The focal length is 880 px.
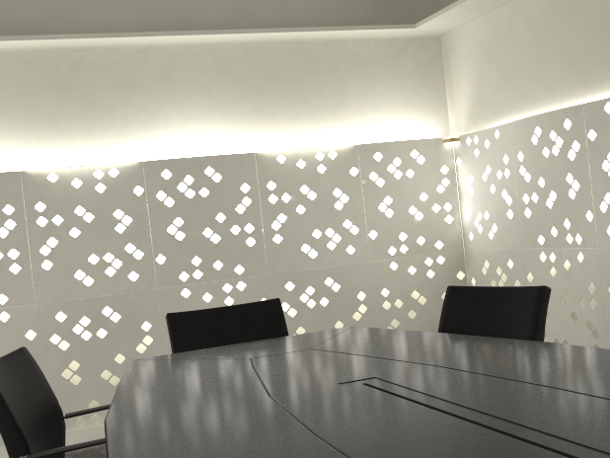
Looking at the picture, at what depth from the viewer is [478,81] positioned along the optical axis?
4.86 meters

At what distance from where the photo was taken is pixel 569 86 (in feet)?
13.5

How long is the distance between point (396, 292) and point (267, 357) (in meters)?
2.58

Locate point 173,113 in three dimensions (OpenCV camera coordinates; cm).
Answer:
(-70, -62, 466)

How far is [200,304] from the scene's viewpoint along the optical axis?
4.55 meters

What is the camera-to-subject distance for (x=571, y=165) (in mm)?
4045

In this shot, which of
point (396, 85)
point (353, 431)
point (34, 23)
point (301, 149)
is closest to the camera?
point (353, 431)

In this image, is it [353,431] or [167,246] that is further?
[167,246]

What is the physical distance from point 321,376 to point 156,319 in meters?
2.55

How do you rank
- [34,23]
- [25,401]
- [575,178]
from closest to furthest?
[25,401] < [575,178] < [34,23]

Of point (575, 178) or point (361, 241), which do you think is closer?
point (575, 178)

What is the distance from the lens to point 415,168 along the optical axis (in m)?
4.95

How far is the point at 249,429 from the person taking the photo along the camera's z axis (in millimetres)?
1578

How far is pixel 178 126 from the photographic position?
4662 mm

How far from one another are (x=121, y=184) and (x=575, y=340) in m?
2.35

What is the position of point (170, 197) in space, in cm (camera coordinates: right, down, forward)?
(-71, -16, 464)

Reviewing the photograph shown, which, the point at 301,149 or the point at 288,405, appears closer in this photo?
the point at 288,405

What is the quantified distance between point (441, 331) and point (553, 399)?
129cm

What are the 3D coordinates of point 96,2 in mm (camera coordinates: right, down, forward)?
(-1080, -1171, 4538)

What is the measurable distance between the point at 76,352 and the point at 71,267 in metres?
0.42

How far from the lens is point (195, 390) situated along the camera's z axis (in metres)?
2.03

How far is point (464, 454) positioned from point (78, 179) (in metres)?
3.42

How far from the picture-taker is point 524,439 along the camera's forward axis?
1.33m
